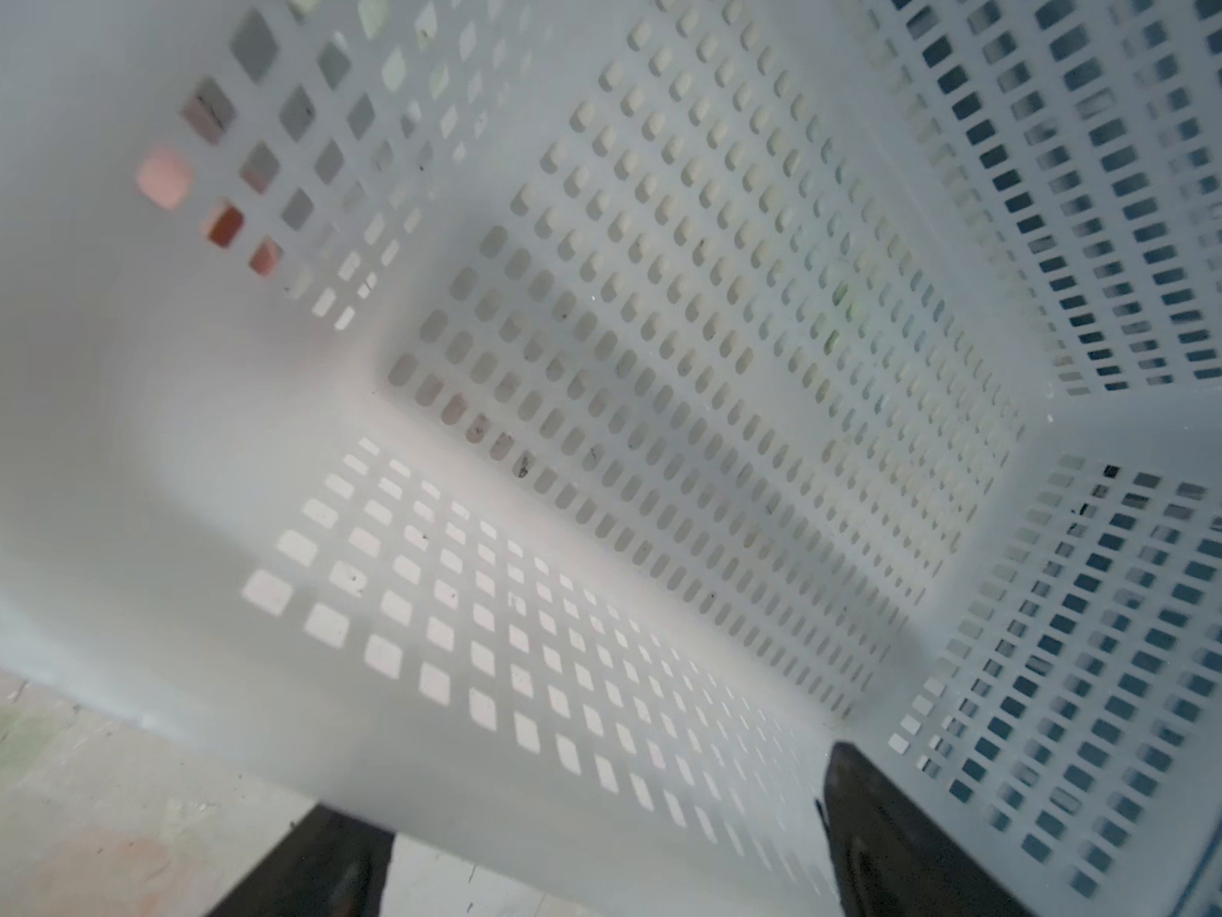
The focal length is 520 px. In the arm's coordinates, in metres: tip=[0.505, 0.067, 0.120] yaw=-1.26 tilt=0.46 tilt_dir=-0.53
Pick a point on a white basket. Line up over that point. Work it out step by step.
White basket: pixel (677, 425)
Going straight down, the gripper lands at: (498, 580)
Gap right in the picture ≈ 0.071 m
Gap up in the picture ≈ 0.052 m
Picture right, in the arm's axes = (cos(yaw), sin(yaw)) = (cos(-1.26), sin(-1.26)) = (0.306, -0.952)
Picture up, in the arm's axes = (-sin(yaw), cos(yaw)) = (0.952, 0.306)
Move = gap right × picture right + gap up × picture up = 0.071 × (0.306, -0.952) + 0.052 × (0.952, 0.306) = (0.071, -0.052) m
Goal = tip + move = (0.505, 0.067) + (0.071, -0.052) = (0.576, 0.015) m
Length of the move = √(0.071² + (-0.052)²) = 0.088 m
Lined up to begin with (within 0.02 m)? 0.088 ≥ 0.02, so no
